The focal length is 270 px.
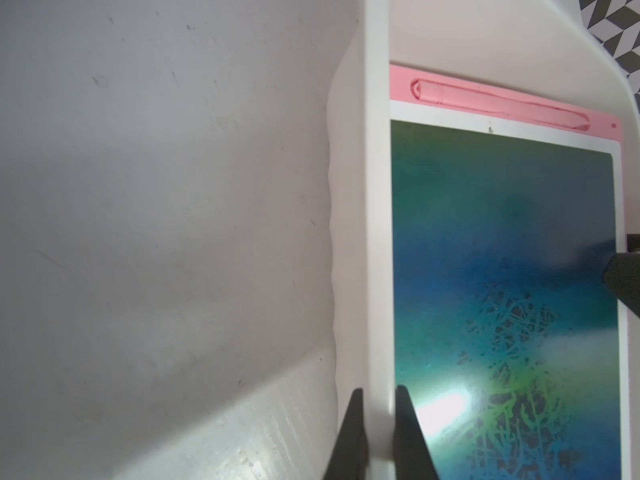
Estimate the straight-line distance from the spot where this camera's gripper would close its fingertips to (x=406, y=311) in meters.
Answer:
0.04

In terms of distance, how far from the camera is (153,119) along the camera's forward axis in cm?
12.4

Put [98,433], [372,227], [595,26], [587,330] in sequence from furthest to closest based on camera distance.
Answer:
[595,26] > [587,330] > [98,433] > [372,227]

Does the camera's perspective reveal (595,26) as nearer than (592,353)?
No

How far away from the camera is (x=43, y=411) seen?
0.331ft

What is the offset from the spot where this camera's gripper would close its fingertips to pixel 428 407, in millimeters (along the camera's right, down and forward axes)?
(32, 12, 13)

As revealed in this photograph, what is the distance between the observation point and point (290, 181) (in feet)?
0.47

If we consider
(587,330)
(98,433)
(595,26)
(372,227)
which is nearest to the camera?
(372,227)

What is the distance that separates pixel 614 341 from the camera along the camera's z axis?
129mm

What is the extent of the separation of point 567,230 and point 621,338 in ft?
0.25

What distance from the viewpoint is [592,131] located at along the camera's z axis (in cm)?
13.1

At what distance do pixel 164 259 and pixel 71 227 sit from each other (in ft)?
0.10

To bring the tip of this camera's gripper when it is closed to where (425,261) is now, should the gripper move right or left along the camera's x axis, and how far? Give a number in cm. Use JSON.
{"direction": "right", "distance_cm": 3.1}

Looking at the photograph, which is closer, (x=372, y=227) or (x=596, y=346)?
(x=372, y=227)

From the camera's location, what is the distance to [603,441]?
12.2 cm

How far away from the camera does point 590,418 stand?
0.12 metres

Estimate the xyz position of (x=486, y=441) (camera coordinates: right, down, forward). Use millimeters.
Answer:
(76, 86, 110)

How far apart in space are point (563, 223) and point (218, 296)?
17.5 centimetres

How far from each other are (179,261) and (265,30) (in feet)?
0.38

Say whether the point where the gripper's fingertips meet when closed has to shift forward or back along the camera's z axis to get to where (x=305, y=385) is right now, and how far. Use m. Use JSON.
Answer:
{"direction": "forward", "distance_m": 0.042}

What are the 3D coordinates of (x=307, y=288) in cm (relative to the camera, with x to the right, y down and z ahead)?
(-0.5, 2.4, 14.0)

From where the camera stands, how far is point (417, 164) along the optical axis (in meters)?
0.11

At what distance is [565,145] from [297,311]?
0.532 feet

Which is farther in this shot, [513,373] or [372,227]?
[513,373]

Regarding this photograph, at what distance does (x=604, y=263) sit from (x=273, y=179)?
189mm

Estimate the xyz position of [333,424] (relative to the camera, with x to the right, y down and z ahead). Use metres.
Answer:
(0.008, 0.090, 0.137)

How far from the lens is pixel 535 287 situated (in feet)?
0.39
